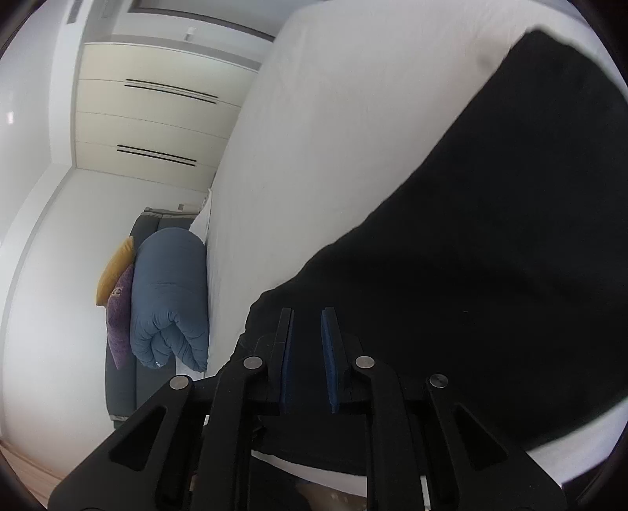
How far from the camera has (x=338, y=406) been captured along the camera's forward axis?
0.216 ft

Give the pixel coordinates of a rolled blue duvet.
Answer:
[169,298]

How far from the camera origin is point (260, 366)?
0.253ft

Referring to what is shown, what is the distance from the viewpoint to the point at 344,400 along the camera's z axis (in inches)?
2.61

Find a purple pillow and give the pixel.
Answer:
(119, 318)

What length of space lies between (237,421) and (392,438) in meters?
0.04

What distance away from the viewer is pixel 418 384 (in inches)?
2.74

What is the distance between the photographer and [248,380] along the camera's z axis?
7.1 centimetres

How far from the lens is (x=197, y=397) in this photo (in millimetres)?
63

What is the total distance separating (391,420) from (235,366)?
0.05 meters

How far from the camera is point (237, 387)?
65mm

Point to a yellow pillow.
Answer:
[116,271]

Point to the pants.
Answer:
[490, 255]

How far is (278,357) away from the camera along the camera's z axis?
0.279 feet

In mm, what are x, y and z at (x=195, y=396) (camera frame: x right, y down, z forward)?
(-38, 46, 63)

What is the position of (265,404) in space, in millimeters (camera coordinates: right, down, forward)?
(-14, 47, 65)

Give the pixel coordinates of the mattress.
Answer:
(333,137)
